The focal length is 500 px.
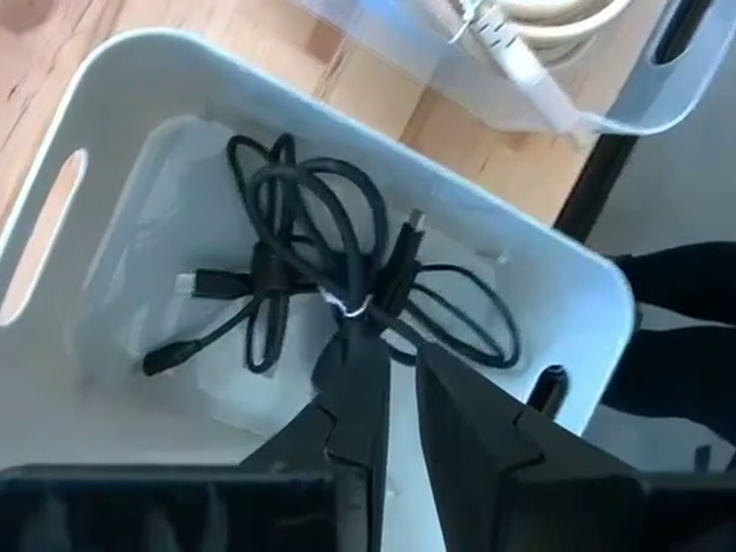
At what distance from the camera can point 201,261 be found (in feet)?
0.695

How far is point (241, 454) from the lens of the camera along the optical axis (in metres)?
0.209

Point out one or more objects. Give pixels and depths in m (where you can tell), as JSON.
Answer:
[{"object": "white handled bin", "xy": [59, 169], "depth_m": 0.133}, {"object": "white tie", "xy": [353, 313]}, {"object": "black USB cable", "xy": [319, 230]}]

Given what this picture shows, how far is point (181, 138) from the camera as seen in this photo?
202mm

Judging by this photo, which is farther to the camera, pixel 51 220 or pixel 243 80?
pixel 51 220

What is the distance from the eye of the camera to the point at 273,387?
0.757 feet

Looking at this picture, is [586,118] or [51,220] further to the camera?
[51,220]

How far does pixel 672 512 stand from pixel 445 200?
15.3cm

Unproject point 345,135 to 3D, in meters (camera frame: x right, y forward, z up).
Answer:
(-0.007, 0.157, 0.044)

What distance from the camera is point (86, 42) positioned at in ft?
0.628

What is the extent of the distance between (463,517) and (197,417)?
0.169 metres

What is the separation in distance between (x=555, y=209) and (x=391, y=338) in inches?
4.37

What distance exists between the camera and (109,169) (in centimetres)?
17.3

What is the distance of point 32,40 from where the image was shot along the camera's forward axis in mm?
186

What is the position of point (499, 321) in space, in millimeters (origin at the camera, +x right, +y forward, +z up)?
(59, 228, -21)

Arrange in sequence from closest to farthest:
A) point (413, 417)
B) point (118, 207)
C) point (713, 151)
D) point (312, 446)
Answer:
point (312, 446) → point (118, 207) → point (413, 417) → point (713, 151)

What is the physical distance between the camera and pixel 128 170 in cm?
19.4

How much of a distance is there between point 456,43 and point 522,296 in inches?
4.19
